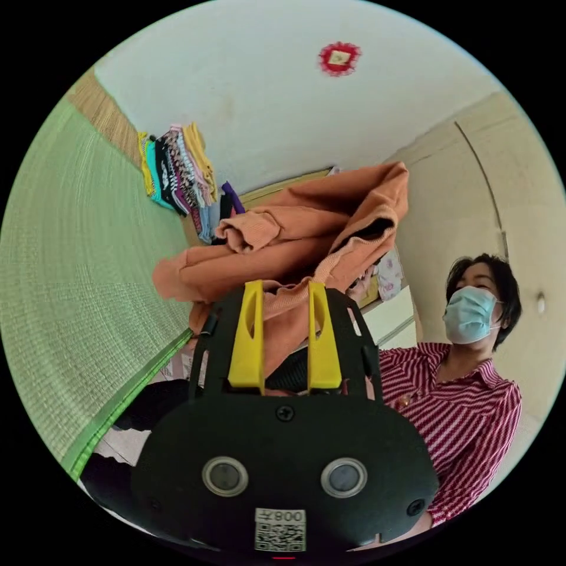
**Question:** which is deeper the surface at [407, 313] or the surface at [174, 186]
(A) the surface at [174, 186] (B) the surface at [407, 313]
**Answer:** B

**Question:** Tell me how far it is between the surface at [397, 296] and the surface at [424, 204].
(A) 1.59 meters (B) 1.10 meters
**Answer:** A

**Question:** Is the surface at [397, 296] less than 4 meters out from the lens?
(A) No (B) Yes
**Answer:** B

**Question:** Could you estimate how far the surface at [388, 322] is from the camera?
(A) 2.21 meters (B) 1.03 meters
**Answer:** A

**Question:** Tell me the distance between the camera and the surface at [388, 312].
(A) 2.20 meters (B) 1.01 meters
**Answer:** A

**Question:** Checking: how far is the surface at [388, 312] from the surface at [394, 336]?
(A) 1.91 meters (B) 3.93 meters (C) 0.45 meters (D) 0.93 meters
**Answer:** C

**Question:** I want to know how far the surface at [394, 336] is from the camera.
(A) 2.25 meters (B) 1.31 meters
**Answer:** A

